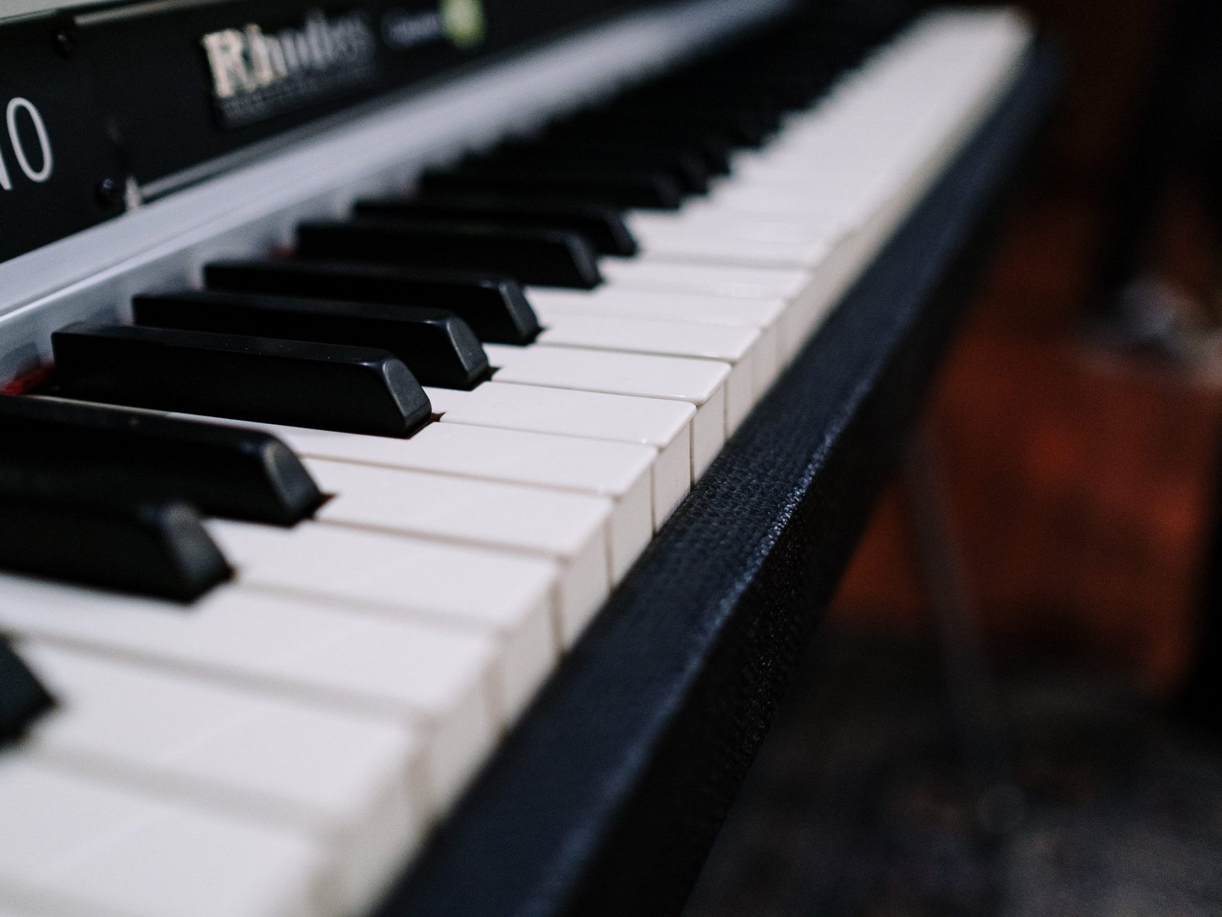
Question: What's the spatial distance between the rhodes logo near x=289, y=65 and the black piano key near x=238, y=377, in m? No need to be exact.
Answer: Best guess: 0.14 m.

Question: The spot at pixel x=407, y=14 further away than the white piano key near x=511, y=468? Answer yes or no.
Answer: yes

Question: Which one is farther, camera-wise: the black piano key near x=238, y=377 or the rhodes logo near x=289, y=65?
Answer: The more distant is the rhodes logo.

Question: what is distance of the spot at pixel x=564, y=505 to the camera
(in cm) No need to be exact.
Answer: I'd say 34 cm.

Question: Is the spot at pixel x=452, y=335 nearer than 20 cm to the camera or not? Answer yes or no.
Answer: no

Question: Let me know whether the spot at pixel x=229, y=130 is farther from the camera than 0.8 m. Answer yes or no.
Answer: no

